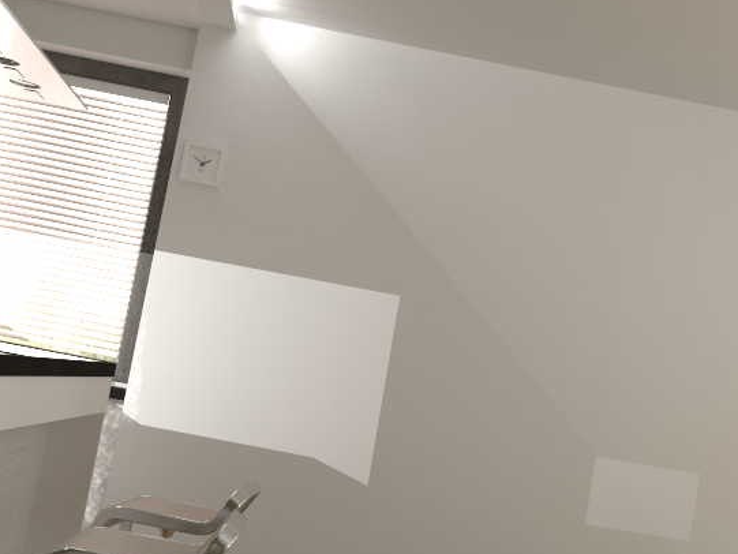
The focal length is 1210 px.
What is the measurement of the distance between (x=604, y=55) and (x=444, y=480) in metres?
1.93

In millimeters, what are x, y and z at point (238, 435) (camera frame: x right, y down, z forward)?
(-570, 692, 5236)

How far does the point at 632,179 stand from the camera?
17.8 ft

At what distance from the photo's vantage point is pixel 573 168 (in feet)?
17.8

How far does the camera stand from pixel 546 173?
5.41 metres

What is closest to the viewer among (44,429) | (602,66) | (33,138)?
(44,429)

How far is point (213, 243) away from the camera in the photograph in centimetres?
530

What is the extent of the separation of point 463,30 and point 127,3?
1462mm

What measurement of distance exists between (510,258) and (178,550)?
276 cm

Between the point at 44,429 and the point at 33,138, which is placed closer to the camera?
the point at 44,429

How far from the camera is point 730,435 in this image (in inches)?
211

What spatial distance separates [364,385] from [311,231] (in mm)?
717

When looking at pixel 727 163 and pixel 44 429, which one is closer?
pixel 44 429

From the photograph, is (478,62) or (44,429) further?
(478,62)

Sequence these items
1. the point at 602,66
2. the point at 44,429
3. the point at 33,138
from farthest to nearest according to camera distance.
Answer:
the point at 33,138
the point at 602,66
the point at 44,429

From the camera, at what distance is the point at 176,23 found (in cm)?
545

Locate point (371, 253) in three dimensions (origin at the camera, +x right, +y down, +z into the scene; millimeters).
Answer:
(11, -104, 5335)

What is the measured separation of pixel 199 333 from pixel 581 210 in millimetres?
1772

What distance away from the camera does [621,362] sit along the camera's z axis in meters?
5.36

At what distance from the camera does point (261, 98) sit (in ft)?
17.6

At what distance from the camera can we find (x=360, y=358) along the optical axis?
529 centimetres

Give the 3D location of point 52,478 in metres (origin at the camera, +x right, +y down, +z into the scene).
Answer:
(-1.23, 0.78, 4.65)

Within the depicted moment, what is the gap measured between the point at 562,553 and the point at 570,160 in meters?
1.73
